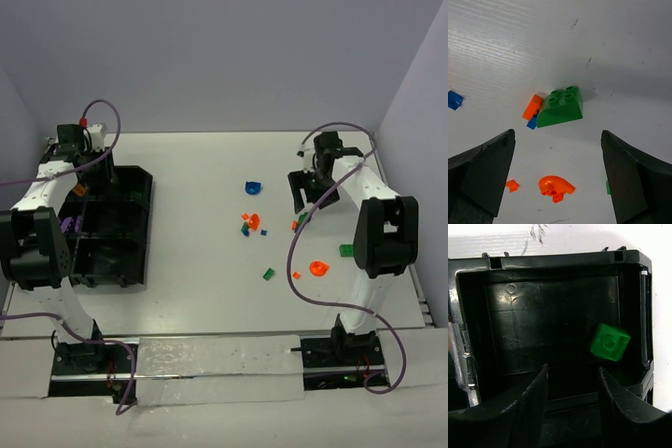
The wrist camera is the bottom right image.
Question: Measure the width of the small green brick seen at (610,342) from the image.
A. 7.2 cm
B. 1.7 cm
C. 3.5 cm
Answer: C. 3.5 cm

